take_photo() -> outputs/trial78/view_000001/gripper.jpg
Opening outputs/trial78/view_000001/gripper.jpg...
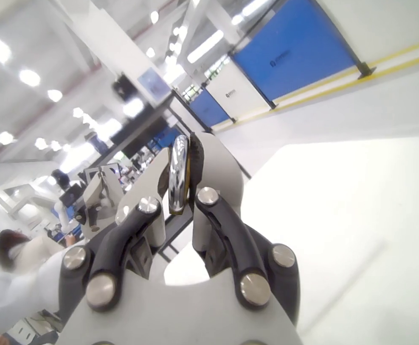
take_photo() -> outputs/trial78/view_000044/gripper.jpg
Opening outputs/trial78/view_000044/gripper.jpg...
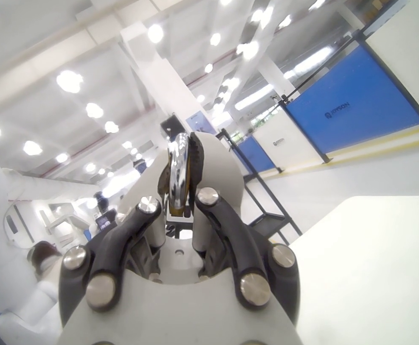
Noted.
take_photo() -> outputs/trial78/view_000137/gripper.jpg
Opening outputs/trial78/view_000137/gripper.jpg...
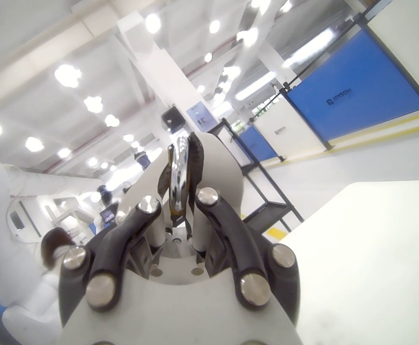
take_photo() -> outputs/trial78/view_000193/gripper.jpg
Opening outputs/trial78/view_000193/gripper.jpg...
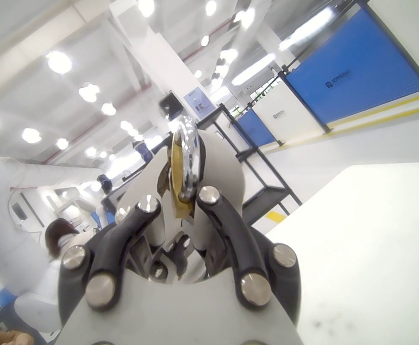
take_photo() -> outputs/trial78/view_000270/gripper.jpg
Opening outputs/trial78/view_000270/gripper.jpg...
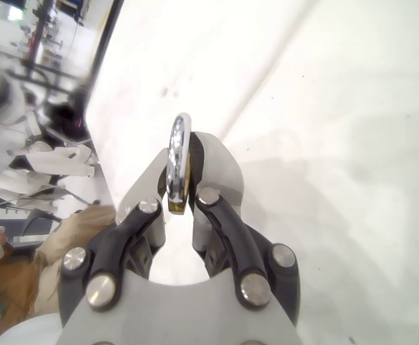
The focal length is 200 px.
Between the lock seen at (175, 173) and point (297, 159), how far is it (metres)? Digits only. 0.09
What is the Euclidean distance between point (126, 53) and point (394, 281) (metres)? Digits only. 0.43
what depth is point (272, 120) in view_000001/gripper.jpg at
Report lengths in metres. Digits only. 3.00
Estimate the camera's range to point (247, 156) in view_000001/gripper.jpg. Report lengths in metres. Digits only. 2.73
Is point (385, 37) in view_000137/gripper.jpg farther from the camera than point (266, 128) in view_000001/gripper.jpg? No
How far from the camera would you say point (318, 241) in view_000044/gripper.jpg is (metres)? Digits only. 0.57
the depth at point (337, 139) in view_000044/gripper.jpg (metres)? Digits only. 2.73
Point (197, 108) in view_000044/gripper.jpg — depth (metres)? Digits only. 4.40
